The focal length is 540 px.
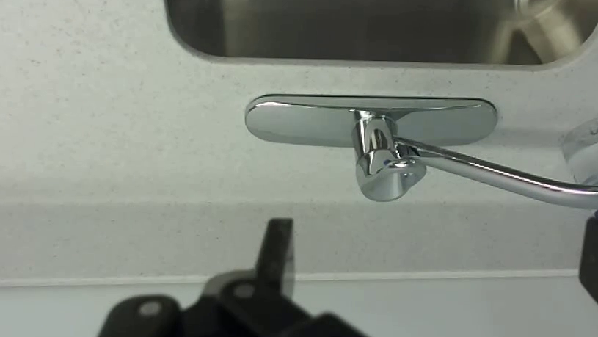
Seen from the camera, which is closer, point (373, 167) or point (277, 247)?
point (277, 247)

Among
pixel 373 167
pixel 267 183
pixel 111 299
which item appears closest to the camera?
pixel 373 167

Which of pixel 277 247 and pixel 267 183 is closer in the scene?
pixel 277 247

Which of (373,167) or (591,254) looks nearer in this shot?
(591,254)

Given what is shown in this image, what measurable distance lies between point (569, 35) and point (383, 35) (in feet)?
0.630

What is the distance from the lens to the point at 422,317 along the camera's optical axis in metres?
0.568

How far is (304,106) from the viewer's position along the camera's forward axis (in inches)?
20.38

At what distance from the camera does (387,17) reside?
0.610 metres

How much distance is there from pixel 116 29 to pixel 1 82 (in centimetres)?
12.8

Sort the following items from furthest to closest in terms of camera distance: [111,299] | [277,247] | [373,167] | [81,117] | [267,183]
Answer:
[267,183]
[111,299]
[81,117]
[373,167]
[277,247]

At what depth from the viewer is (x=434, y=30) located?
60.2 centimetres

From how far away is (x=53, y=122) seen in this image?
54.0cm

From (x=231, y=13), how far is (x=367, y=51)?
153 millimetres

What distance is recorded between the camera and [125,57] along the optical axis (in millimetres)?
482

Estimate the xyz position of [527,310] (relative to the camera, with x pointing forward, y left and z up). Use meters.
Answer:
(0.574, -0.249, -0.156)

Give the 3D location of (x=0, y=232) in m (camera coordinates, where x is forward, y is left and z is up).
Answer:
(0.616, 0.329, -0.071)

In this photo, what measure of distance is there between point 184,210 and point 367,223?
214 millimetres

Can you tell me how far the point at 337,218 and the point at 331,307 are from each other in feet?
0.352

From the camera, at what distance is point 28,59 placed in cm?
48.1

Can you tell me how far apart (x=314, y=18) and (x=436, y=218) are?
27.3 cm

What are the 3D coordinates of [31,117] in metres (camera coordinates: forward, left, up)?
(0.535, 0.257, 0.049)

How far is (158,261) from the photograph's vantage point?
1.933 feet

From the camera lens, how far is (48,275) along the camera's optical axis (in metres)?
0.582
